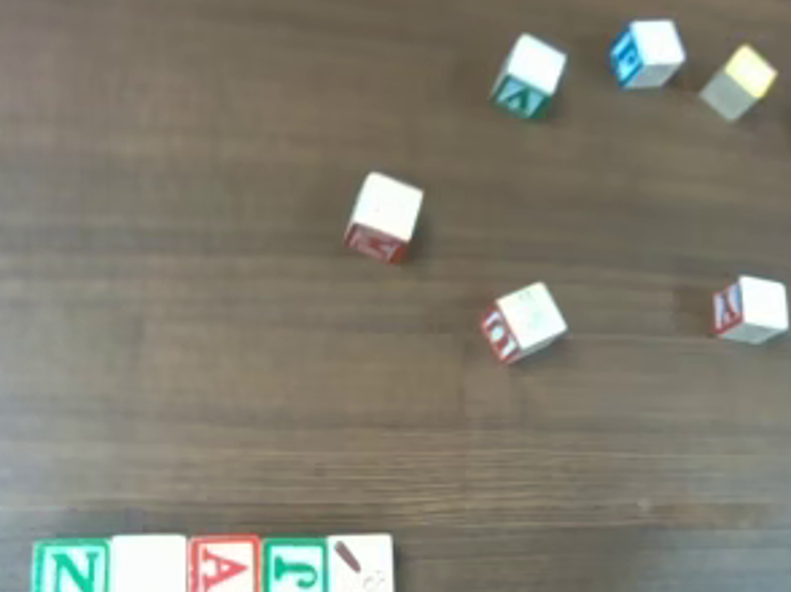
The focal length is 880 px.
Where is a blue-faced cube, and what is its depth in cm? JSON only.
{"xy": [528, 82], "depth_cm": 49.5}
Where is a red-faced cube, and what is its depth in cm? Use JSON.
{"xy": [386, 213], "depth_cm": 44.2}
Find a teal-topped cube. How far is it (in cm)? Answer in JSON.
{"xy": [294, 552], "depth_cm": 38.4}
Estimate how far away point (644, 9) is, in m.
0.577
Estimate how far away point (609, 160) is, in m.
0.534
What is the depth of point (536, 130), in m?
0.522
